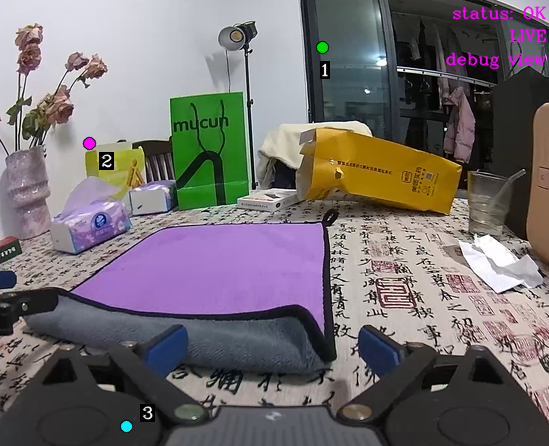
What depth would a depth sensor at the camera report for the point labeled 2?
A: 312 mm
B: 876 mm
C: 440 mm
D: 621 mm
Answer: B
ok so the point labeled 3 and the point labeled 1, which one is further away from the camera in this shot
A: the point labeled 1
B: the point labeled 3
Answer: A
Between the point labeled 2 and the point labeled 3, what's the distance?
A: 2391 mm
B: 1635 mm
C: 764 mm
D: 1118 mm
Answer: D
